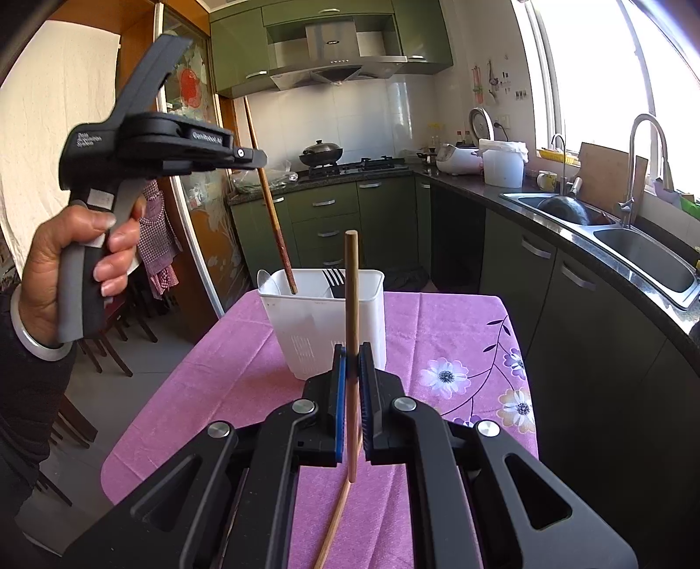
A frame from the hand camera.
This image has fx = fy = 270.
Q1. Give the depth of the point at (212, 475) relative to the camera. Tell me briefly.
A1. About 0.05 m from the camera.

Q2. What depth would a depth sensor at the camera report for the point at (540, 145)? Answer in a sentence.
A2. Its depth is about 1.03 m.

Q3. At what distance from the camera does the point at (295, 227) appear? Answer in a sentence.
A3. I'd estimate 1.78 m.

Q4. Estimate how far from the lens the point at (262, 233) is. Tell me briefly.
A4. Looks like 1.78 m.

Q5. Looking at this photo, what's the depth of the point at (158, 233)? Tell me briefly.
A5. Maybe 1.10 m.

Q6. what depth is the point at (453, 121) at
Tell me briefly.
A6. Estimated at 1.68 m.

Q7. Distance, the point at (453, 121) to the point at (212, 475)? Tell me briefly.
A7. Best guess: 2.28 m.

